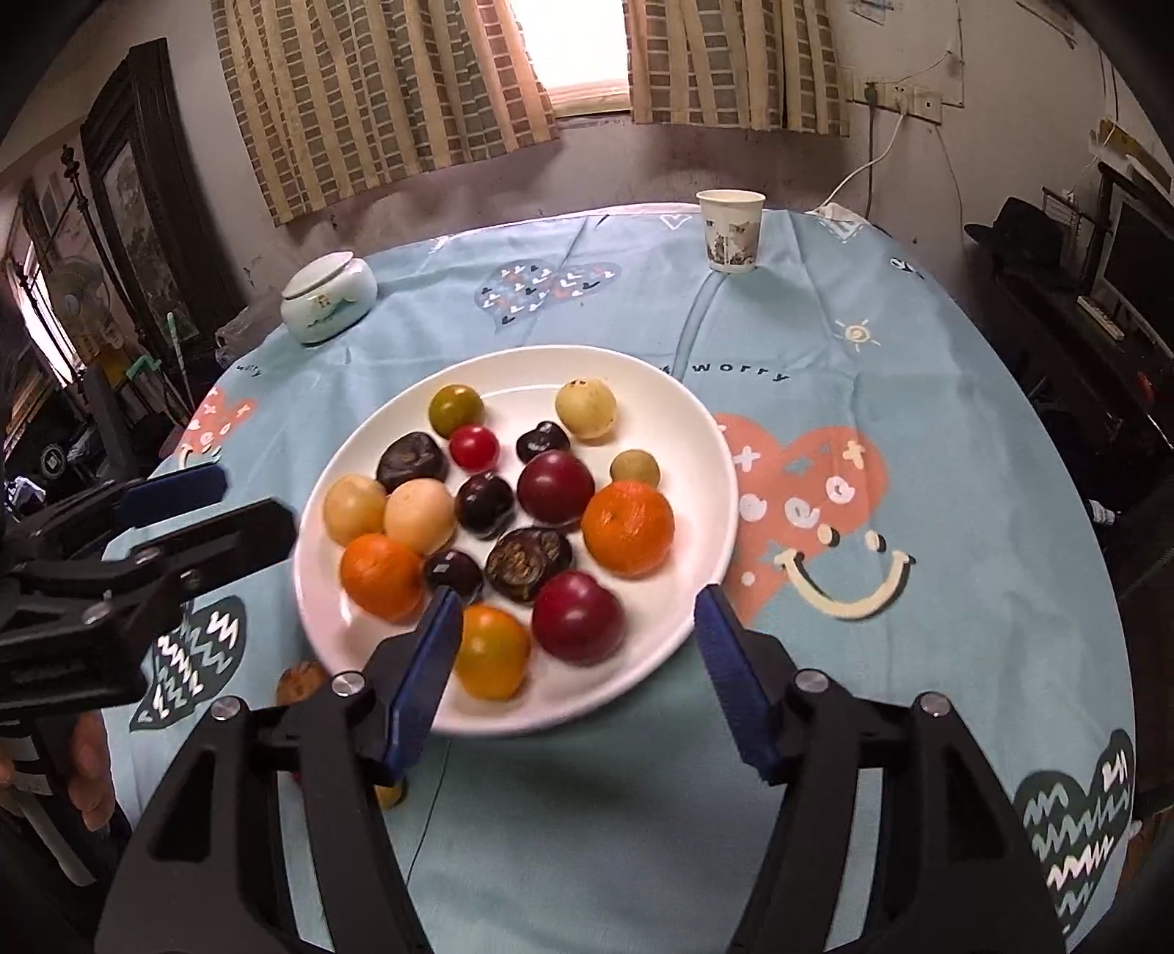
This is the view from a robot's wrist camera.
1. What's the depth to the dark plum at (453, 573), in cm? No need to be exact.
21 cm
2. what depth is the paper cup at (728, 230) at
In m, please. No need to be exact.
0.39 m
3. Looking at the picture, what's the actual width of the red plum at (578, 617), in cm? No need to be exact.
4 cm
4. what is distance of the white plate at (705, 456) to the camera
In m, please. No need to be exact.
0.24 m
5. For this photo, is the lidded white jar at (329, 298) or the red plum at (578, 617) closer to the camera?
the red plum
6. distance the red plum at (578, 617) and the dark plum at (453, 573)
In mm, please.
69 mm
